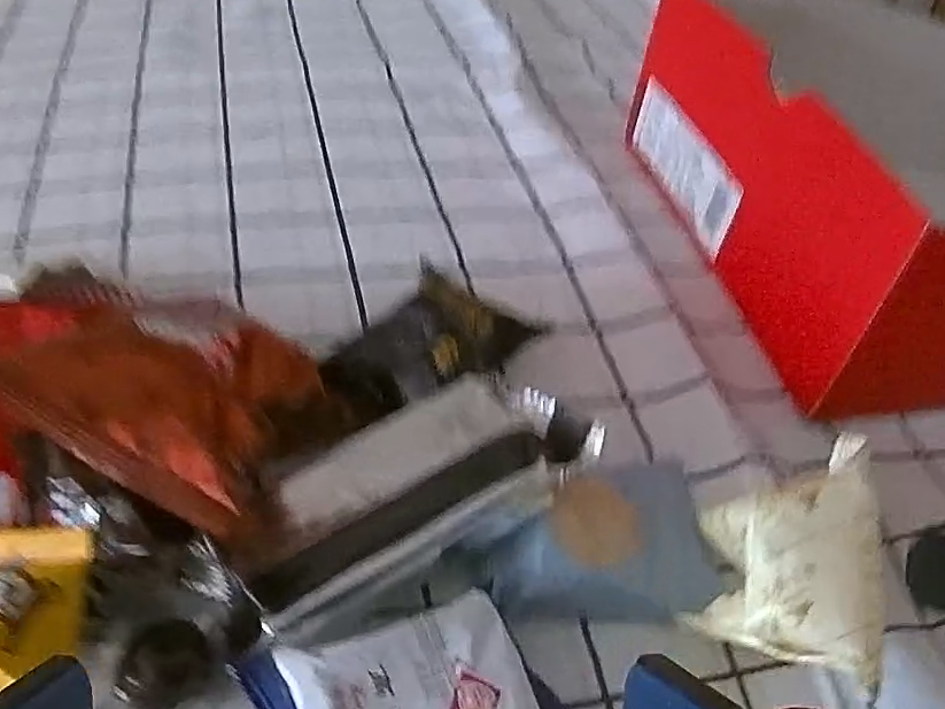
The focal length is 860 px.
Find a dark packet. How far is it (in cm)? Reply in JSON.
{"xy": [441, 333], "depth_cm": 28.5}
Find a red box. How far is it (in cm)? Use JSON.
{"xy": [920, 234], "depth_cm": 23.6}
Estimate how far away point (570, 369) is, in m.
0.326
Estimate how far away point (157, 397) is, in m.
0.226
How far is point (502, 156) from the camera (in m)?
0.412
